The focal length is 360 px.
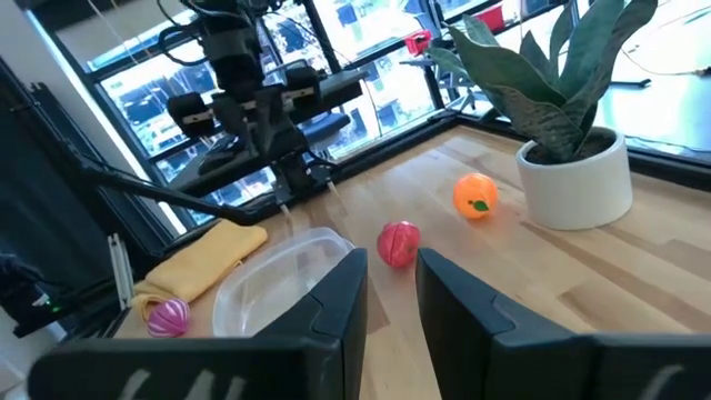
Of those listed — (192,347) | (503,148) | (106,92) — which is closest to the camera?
(192,347)

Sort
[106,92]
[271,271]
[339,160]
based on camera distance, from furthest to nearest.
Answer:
[106,92]
[339,160]
[271,271]

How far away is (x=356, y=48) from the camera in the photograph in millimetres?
3327

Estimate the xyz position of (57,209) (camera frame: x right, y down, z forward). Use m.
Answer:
(-1.894, 0.044, 2.217)

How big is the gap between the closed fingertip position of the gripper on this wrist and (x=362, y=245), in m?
0.400

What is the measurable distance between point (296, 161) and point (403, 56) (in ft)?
9.493

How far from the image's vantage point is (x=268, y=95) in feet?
1.482

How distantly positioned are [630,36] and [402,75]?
3.295 meters

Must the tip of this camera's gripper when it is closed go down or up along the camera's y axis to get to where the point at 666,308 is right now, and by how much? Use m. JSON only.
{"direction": "down", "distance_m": 0.060}

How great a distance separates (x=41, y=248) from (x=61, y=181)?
221.9 centimetres

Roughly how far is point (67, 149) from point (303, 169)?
425mm

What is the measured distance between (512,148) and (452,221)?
21.2 centimetres

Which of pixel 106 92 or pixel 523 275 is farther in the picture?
pixel 106 92

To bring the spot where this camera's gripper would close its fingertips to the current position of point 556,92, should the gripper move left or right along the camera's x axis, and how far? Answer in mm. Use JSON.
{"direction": "right", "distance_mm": 157}

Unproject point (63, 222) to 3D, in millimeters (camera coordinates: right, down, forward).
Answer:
(-1879, 129, 2250)

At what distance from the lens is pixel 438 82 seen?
3233mm

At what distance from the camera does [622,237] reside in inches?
13.17

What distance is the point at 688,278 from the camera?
276 millimetres

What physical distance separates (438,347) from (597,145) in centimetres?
35.9

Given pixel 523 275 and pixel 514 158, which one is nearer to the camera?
pixel 523 275

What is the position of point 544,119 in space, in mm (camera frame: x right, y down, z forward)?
(164, -74, 320)

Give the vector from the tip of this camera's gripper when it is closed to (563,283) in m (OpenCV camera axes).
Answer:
(0.168, 0.053, 0.206)

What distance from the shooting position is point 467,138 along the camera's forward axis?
0.716m

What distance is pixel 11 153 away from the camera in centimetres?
206.6

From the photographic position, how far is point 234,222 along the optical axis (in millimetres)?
746

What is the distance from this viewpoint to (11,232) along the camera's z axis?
219.7cm
